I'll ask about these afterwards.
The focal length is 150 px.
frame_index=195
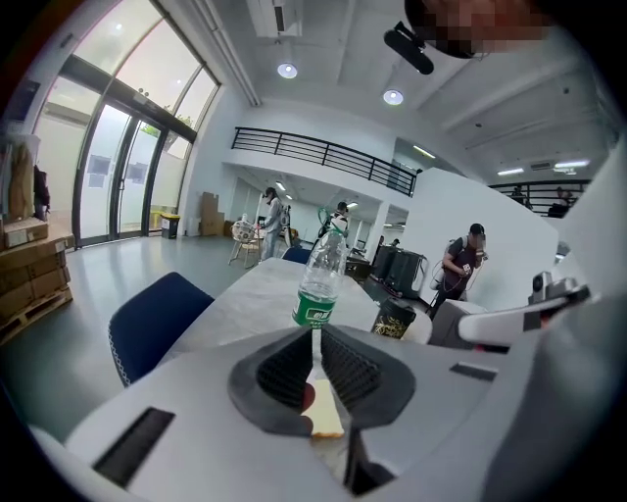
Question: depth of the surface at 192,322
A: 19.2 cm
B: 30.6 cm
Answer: B

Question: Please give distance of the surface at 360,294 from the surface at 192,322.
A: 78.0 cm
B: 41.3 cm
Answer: A

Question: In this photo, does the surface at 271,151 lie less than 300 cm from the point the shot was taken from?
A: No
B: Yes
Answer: A

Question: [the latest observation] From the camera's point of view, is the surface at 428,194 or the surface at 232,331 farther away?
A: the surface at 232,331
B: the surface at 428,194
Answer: B

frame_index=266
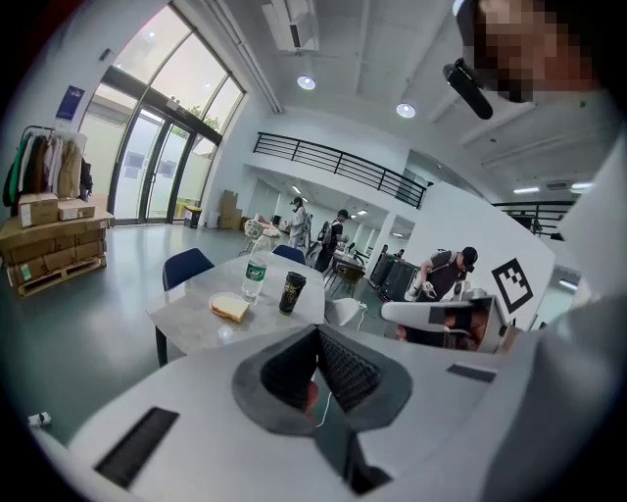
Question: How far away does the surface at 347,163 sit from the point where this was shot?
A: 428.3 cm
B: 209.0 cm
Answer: A

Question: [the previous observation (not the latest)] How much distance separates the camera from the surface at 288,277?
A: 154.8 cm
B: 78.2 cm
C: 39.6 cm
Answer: B

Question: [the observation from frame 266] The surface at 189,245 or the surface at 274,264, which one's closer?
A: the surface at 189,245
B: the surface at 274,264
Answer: B

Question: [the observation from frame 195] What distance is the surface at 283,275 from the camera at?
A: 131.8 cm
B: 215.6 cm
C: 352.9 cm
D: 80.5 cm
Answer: D

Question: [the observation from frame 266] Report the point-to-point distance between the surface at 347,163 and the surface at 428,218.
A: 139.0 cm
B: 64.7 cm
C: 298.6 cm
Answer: C

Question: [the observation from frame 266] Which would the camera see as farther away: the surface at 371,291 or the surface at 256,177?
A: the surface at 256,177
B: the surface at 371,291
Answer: A

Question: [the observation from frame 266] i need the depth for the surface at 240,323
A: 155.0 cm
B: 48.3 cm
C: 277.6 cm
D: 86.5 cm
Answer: B

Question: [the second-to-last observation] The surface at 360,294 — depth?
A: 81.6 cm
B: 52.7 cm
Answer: A

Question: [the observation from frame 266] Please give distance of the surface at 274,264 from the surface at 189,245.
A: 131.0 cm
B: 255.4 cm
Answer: B

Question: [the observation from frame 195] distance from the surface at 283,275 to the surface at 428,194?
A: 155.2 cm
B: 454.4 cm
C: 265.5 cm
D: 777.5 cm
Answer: B

